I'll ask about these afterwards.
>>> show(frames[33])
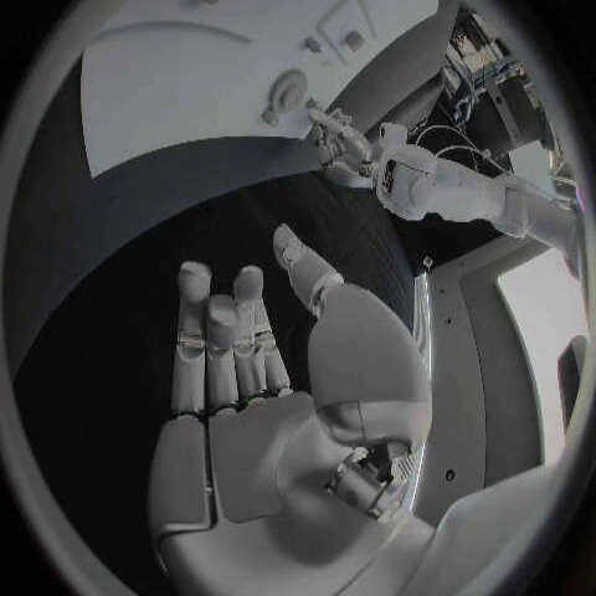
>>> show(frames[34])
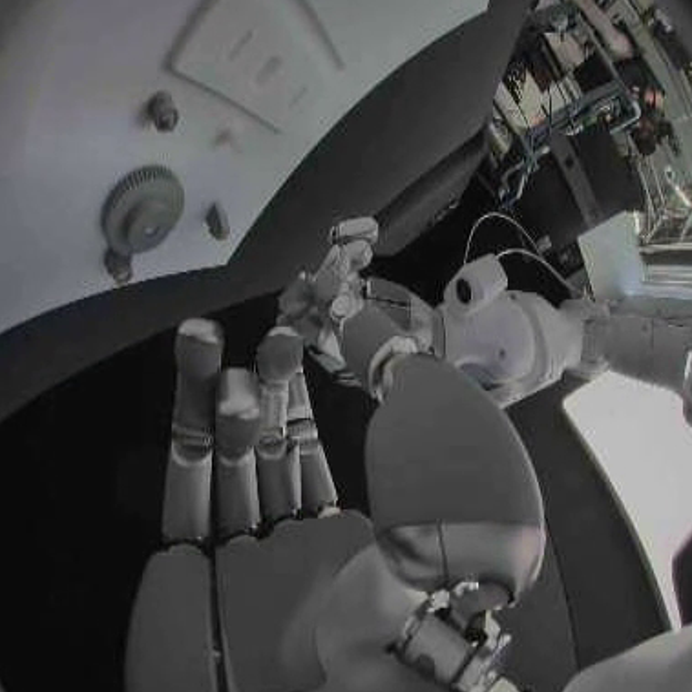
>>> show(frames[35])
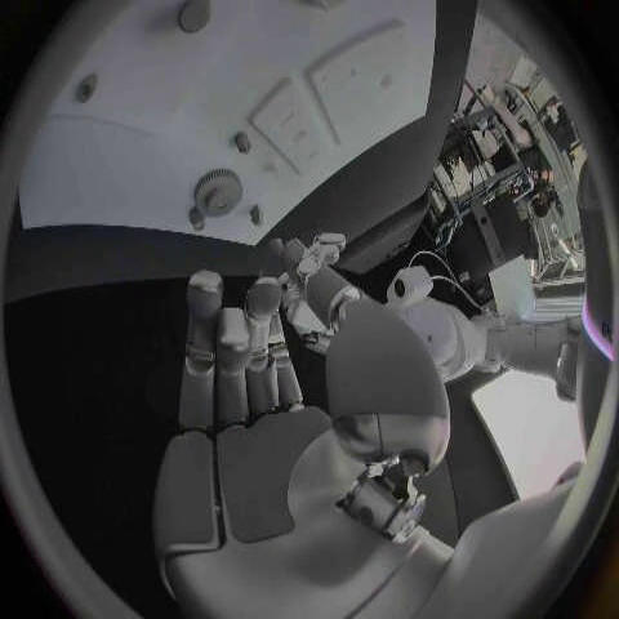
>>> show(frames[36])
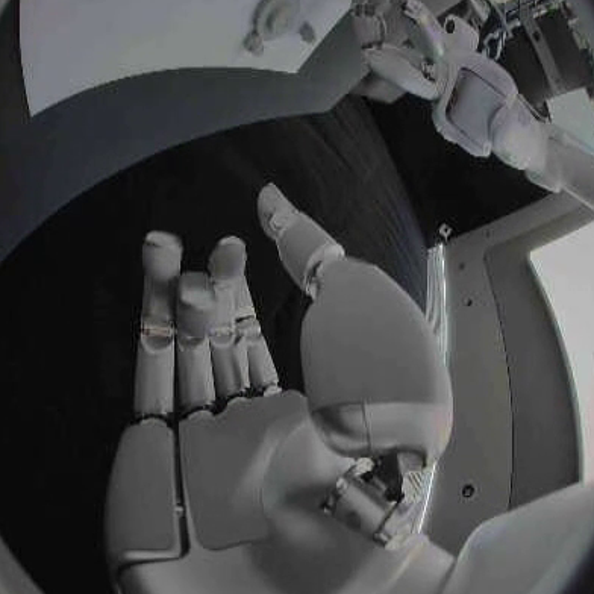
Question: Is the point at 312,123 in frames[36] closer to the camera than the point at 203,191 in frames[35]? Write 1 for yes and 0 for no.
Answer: 0

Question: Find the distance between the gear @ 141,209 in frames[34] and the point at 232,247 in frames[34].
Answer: Roughly 0.172m.

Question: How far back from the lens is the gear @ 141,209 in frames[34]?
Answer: Roughly 0.114m.

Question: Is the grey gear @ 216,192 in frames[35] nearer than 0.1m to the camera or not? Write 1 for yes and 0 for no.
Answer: 0

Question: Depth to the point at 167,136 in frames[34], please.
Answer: Roughly 0.104m.

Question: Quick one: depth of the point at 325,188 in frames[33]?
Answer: Roughly 1.320m.

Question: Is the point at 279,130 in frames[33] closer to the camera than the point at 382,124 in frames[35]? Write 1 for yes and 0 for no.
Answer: 0

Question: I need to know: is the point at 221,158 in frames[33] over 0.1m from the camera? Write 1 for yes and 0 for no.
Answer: 1

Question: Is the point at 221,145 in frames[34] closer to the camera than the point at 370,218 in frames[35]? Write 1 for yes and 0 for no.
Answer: 1

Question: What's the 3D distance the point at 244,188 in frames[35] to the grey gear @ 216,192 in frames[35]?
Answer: Roughly 0.048m.

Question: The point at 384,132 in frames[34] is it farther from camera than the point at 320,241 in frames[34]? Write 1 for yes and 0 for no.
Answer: 0

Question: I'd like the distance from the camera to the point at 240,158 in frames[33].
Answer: Roughly 0.248m.

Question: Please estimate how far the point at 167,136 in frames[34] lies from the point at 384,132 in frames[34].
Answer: Roughly 0.270m.

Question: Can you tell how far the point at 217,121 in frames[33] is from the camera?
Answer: Roughly 0.146m.

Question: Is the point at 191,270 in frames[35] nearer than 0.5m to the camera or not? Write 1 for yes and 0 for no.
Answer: 1

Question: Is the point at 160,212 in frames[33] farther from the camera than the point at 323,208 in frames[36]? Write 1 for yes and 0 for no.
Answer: 0

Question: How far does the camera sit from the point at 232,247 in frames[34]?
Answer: Roughly 0.283m.

